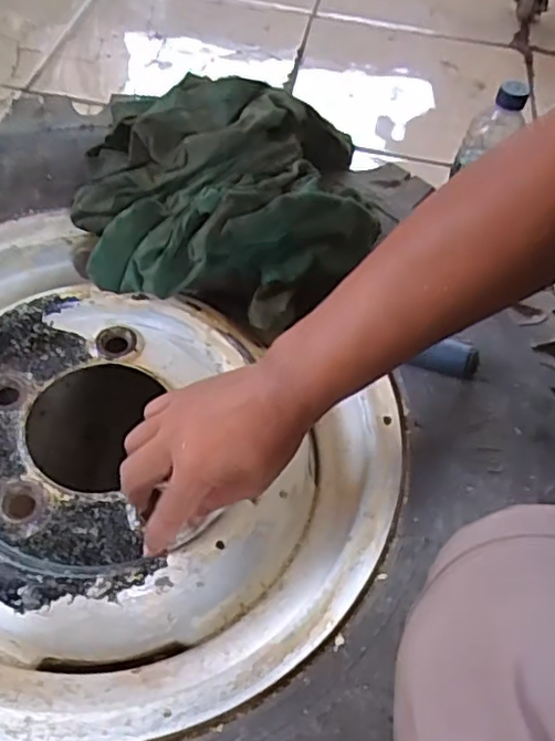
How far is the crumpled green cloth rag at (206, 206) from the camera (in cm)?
54.9
